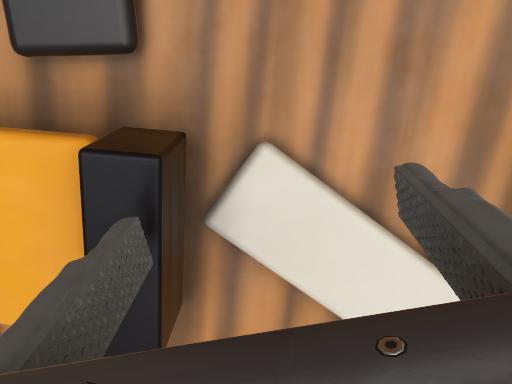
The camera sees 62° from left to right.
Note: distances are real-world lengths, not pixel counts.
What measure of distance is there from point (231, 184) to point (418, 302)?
0.457ft

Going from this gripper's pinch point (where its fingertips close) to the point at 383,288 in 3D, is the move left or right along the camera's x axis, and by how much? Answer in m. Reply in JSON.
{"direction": "right", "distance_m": 0.075}

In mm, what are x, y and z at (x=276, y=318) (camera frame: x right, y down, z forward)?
(14, 87, 291)

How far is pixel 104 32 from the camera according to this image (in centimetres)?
22.1

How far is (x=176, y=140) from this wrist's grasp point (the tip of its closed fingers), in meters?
0.076

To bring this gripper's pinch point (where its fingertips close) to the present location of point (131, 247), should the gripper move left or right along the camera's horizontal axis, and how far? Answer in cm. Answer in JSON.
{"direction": "left", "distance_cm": 5.5}

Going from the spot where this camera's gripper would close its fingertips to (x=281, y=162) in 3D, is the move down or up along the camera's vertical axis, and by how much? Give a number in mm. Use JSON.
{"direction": "up", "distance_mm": 28}

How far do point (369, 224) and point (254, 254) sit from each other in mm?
72

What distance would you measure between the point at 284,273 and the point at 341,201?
0.190ft

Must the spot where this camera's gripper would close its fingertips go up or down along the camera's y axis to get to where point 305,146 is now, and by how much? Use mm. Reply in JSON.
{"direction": "up", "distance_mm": 38}

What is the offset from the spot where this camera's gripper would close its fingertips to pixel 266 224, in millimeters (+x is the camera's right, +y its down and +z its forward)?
(1, 9, 70)

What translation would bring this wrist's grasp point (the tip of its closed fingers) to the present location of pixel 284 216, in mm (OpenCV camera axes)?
(12, 4, 68)

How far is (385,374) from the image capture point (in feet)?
0.196

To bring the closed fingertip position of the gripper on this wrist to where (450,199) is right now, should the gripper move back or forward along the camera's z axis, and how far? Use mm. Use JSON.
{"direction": "back", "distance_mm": 53}

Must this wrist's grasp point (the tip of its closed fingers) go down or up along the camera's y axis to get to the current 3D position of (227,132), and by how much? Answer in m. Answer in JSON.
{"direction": "up", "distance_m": 0.046}

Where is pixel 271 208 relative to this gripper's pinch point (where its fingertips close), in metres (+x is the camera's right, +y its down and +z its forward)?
(0.004, -0.001, 0.067)

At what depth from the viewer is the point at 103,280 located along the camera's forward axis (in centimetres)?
14.6

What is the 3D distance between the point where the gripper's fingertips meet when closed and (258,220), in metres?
0.070

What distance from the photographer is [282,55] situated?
0.235m

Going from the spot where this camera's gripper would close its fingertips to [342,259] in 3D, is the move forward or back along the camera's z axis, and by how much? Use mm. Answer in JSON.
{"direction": "forward", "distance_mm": 75}
